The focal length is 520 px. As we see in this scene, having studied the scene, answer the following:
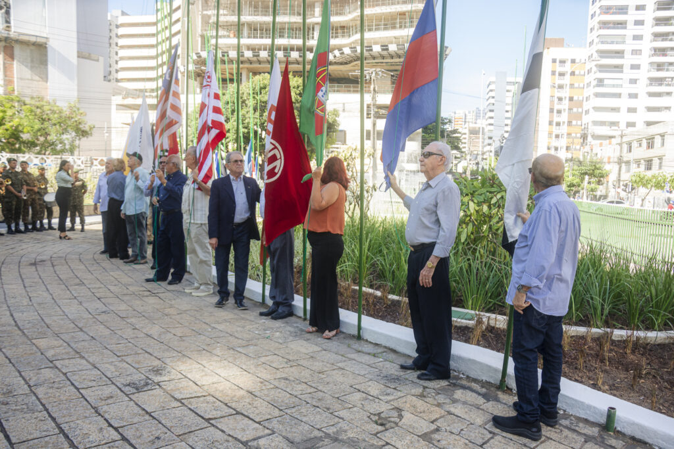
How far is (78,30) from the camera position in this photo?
64.8 m

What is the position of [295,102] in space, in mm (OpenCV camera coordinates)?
(-3515, -10295, 43312)

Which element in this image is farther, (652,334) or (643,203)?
(643,203)

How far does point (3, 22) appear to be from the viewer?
57.2 meters

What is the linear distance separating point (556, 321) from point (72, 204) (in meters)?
15.4

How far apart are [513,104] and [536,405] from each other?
848cm

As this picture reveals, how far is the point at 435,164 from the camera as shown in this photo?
4461mm

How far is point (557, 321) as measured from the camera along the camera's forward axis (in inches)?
140

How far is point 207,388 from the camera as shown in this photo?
4.13 metres

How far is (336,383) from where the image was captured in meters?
4.32

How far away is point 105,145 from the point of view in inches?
2739

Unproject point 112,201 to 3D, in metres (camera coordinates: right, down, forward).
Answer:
(-4.68, -0.48, 10.72)

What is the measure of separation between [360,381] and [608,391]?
2020 millimetres

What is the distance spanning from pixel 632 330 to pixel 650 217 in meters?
6.13

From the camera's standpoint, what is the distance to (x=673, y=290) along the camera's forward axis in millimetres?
5746

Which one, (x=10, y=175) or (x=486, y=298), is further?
(x=10, y=175)

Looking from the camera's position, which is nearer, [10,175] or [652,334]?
[652,334]

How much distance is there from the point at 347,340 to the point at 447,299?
5.00ft

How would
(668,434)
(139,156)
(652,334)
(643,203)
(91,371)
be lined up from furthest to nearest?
(643,203)
(139,156)
(652,334)
(91,371)
(668,434)

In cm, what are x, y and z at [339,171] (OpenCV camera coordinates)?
(3, -58, 567)

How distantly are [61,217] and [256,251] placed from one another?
742cm

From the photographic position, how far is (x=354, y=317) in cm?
597

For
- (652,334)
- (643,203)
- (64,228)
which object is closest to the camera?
(652,334)
